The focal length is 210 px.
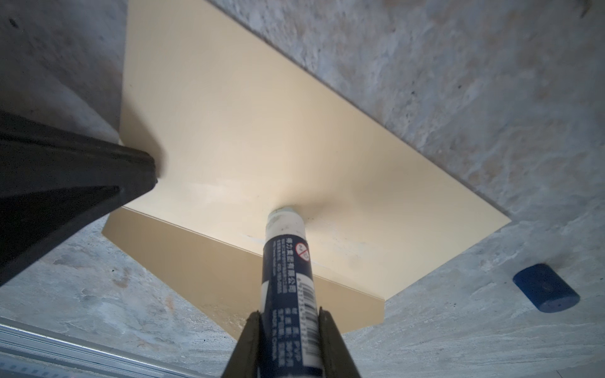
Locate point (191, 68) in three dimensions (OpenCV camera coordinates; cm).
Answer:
(-4.1, -5.2, 8.6)

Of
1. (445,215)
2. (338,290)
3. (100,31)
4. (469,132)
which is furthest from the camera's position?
(338,290)

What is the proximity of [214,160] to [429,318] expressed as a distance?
25.2 cm

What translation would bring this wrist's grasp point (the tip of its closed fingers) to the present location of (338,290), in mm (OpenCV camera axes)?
(40, 17, 84)

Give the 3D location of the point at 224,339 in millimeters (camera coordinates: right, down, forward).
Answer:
(-76, 143, 241)

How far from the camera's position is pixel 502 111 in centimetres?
9.9

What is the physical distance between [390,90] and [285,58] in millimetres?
47

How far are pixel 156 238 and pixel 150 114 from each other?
73 mm

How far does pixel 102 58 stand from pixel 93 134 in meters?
0.035

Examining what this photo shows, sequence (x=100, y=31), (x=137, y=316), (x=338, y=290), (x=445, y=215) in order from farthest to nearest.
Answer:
(x=137, y=316) → (x=338, y=290) → (x=445, y=215) → (x=100, y=31)

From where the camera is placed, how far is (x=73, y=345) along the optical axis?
0.778ft

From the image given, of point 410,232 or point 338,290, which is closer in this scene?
point 410,232

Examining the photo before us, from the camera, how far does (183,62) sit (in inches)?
3.35

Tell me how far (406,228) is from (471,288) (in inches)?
4.30

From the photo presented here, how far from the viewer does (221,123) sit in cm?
10.0

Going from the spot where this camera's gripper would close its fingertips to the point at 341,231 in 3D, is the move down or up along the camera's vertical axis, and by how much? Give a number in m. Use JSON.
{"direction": "up", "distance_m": 0.033}

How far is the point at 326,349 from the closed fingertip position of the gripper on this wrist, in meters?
0.028

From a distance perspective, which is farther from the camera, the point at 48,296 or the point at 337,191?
the point at 48,296

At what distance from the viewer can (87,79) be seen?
0.088 metres

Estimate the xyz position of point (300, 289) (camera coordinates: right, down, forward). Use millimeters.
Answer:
(4, 33, 89)

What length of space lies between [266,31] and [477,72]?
8.8 cm

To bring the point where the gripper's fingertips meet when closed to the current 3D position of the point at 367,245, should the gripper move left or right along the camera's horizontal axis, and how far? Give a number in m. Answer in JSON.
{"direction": "right", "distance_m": 0.055}

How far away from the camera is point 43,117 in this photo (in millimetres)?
97

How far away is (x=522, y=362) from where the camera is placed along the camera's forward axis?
306mm

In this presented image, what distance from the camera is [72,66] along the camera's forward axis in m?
0.085

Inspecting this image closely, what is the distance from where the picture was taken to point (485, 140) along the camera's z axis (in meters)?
0.107

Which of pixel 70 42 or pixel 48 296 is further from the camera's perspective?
pixel 48 296
